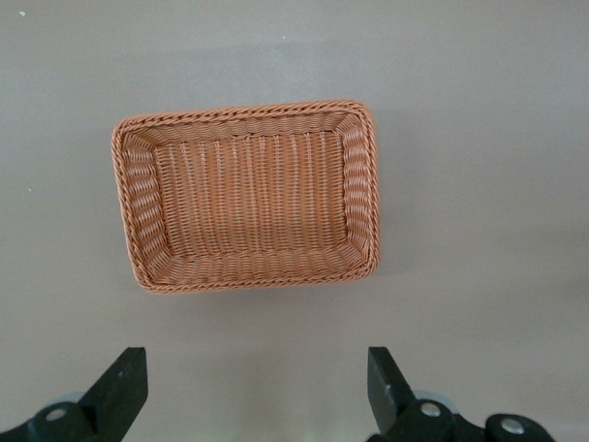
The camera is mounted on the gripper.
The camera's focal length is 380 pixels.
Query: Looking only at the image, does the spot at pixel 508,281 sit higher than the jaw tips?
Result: yes
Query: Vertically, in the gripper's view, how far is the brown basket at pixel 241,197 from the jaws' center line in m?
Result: 0.05 metres up
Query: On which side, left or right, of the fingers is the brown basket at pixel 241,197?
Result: left
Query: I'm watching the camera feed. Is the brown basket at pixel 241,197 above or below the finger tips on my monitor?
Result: above
